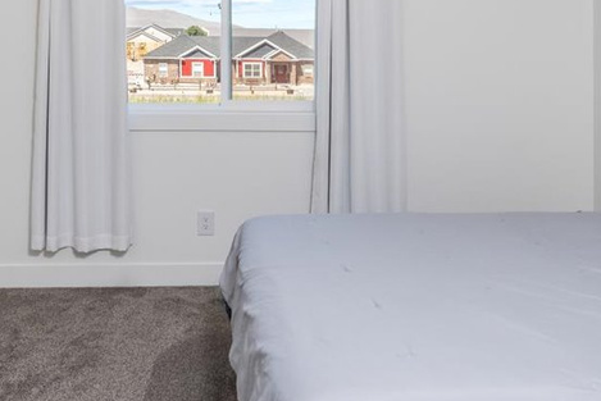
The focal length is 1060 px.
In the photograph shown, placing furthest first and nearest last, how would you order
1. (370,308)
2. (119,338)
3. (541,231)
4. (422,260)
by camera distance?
(119,338) > (541,231) > (422,260) > (370,308)

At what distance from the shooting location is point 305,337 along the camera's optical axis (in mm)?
1876

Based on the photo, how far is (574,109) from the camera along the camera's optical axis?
192 inches

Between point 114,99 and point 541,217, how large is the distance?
78.4 inches

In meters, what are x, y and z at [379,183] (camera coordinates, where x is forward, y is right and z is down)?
(4.65, 0.35, -0.07)

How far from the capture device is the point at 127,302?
173 inches

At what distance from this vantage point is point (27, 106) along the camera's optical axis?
4.63 metres

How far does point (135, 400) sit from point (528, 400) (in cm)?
178

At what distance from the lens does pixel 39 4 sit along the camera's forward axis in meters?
4.54

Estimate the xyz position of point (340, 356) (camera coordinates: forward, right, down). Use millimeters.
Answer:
(1739, 66, 259)

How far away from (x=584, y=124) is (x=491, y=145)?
0.44 m

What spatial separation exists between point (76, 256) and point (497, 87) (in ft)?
6.76

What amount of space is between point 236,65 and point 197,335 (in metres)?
1.58

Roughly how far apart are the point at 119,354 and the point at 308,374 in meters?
2.07

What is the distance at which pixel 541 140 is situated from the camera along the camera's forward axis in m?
4.88

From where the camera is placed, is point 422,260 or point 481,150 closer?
point 422,260

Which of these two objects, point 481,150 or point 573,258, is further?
point 481,150

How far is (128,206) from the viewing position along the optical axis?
466 cm

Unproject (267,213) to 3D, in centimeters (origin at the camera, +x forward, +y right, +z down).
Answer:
(486, -15, 6)

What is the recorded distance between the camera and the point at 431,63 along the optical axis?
4813 millimetres

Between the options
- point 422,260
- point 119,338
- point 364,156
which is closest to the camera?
point 422,260

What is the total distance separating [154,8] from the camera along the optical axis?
4.93 meters

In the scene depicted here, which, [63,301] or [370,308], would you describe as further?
[63,301]
